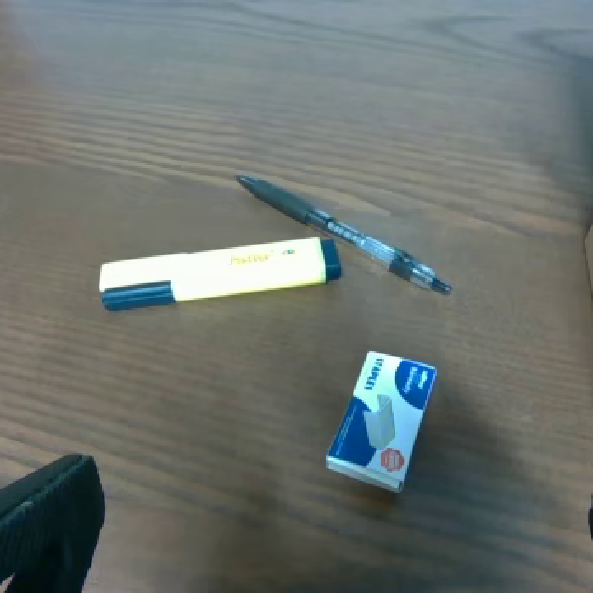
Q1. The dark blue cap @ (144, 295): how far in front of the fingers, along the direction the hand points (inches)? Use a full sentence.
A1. Looking down the gripper's axis, the fingertips are behind the dark blue cap @ (144, 295) by 6.3 inches.

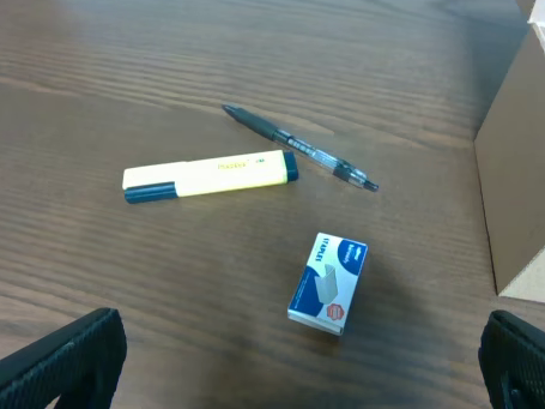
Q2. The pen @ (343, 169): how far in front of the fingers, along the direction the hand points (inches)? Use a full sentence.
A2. Looking down the gripper's axis, the fingertips are behind the pen @ (343, 169) by 7.4 inches.

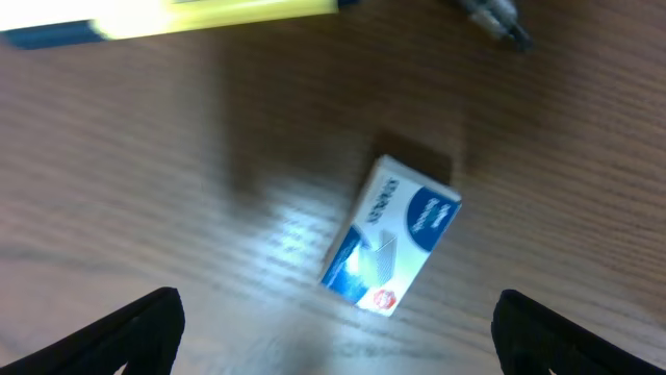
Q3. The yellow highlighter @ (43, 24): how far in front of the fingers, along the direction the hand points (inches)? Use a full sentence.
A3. Looking down the gripper's axis, the fingertips are behind the yellow highlighter @ (43, 24) by 1.7 inches.

